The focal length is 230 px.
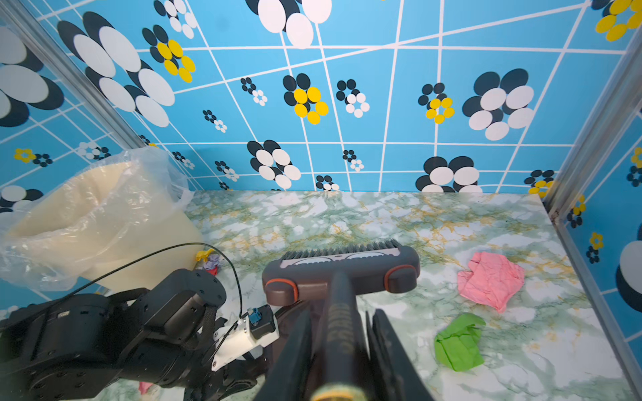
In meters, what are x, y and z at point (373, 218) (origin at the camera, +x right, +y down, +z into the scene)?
(0.093, 0.062, 0.598)

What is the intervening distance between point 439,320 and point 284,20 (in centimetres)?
60.4

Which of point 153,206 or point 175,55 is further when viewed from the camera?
point 175,55

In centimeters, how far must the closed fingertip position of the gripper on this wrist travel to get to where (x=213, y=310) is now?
25.6

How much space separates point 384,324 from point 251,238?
0.627 m

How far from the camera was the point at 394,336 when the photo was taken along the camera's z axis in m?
0.077

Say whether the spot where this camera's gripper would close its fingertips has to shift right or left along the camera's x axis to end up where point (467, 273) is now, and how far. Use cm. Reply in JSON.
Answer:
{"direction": "right", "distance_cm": 25.8}

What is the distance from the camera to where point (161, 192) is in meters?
0.477

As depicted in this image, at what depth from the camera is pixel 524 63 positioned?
388 mm

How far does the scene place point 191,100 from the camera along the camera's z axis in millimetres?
603

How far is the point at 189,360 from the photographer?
0.955 ft

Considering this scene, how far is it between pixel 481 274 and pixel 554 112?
12.59 inches

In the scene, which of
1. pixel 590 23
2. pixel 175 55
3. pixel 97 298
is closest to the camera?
pixel 97 298

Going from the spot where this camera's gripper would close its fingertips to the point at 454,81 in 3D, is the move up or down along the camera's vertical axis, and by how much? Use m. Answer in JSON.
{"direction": "up", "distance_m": 0.253}

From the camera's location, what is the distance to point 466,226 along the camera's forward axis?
525mm

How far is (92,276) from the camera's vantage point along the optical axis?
479 millimetres

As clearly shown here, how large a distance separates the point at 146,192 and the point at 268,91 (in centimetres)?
32.9

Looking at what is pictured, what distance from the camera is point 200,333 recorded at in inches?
11.59

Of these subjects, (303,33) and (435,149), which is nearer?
(303,33)

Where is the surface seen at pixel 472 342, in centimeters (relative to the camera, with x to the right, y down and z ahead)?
(21.6, 22.6, 36.3)

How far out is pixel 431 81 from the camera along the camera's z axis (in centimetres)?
44.3

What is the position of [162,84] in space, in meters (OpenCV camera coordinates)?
(-0.465, -0.269, 0.588)

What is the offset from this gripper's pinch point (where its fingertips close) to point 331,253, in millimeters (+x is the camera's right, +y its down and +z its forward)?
(-5, 1, 113)

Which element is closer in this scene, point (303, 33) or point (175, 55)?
point (303, 33)

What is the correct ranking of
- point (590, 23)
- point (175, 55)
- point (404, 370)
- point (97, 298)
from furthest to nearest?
point (175, 55), point (590, 23), point (97, 298), point (404, 370)

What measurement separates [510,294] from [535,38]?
40.4 cm

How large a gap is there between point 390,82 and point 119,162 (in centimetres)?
63.6
